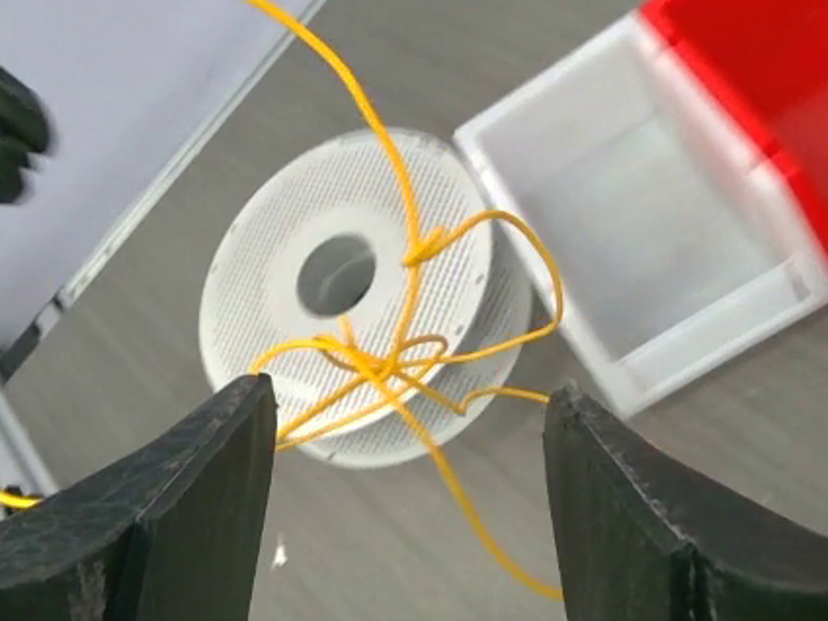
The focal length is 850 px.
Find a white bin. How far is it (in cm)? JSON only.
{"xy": [608, 153], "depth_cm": 52.4}
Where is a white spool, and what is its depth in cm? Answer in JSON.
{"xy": [309, 250], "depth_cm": 51.9}
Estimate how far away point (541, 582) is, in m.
0.44
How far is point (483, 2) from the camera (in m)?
0.63
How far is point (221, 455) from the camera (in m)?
0.11
